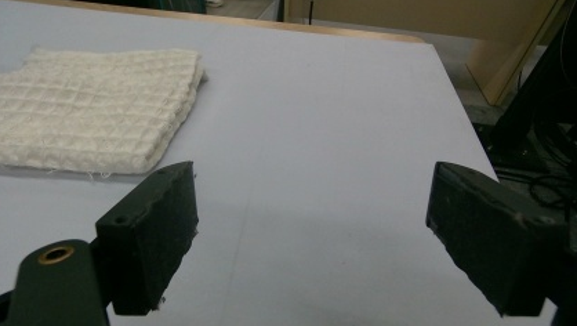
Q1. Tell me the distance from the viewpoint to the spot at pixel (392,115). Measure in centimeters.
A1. 24.5 cm.

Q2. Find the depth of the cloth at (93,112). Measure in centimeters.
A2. 20.5 cm.

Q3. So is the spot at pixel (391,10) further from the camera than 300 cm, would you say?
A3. No.

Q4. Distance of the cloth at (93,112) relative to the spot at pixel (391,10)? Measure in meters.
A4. 1.514 m.

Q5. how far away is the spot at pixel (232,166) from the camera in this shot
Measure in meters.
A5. 0.196 m.

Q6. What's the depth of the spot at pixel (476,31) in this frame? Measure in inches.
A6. 54.6 in.

